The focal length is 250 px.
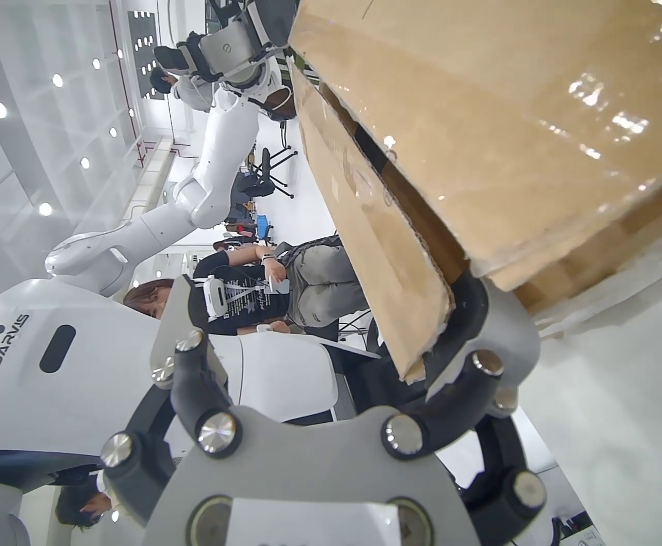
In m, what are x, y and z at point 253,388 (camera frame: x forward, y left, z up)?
(0.423, 0.117, -0.214)

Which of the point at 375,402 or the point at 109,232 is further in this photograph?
the point at 375,402

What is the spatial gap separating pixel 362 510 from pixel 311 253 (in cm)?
102.5

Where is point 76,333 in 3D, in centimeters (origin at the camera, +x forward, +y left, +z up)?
(33.7, 35.3, -9.8)

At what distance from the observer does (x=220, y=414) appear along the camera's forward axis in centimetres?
5.9

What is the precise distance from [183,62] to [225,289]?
90.0cm

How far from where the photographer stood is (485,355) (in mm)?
69

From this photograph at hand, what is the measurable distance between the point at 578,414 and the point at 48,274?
0.785 meters

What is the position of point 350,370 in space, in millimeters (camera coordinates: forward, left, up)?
(774, -91, -336)

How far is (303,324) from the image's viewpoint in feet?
3.698

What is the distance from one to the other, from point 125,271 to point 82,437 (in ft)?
1.128

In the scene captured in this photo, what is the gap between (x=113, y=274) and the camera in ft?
1.674

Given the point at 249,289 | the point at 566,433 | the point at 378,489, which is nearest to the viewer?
the point at 378,489

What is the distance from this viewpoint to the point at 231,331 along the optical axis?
1.091 metres

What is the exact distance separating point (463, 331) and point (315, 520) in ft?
0.209

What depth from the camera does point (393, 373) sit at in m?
0.731

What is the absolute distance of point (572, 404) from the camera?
195mm

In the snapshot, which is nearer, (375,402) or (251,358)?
(251,358)

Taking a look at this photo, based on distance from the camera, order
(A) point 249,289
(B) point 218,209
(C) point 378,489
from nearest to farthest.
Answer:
(C) point 378,489
(B) point 218,209
(A) point 249,289

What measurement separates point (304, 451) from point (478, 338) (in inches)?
2.24

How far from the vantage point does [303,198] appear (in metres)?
2.955

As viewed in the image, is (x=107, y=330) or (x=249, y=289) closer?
(x=107, y=330)

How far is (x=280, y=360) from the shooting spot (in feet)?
1.561
